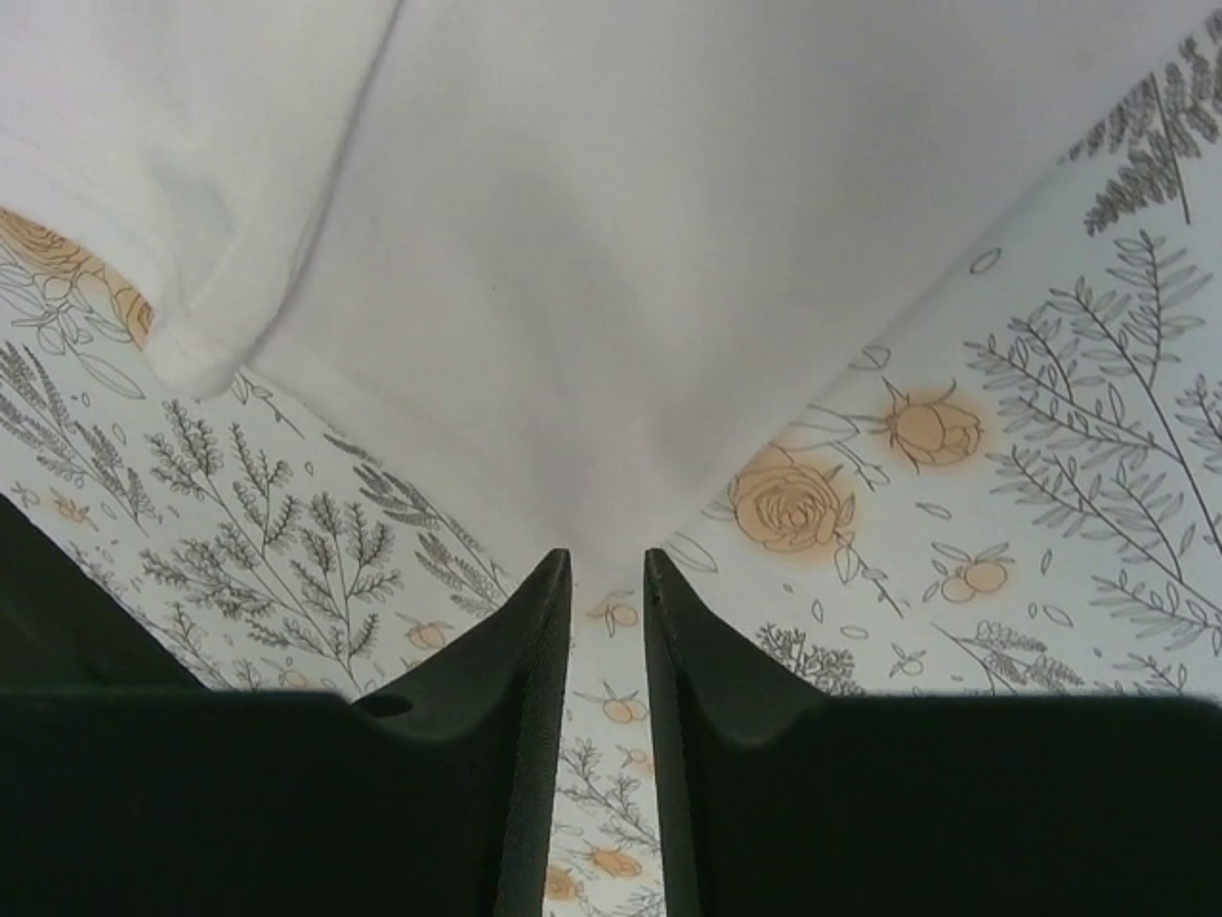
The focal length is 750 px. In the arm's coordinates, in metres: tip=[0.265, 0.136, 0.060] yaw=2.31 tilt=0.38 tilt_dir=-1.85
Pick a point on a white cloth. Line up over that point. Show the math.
White cloth: at (621, 228)
Going straight down, the gripper lands at: (645, 448)
Gap right in the picture ≈ -0.006 m
Gap up in the picture ≈ 0.054 m
Picture right, in the arm's axes = (cos(yaw), sin(yaw)) = (cos(2.31), sin(2.31)) = (-0.674, 0.739)
Picture up, in the arm's axes = (-sin(yaw), cos(yaw)) = (-0.739, -0.674)
Move = gap right * picture right + gap up * picture up = -0.006 * (-0.674, 0.739) + 0.054 * (-0.739, -0.674) = (-0.036, -0.041) m
New position = tip + move = (0.265, 0.136) + (-0.036, -0.041) = (0.229, 0.095) m
Length of the move = sqrt((-0.036)^2 + (-0.041)^2) = 0.055 m
Already lined up (within 0.02 m)? 0.055 >= 0.02, so no
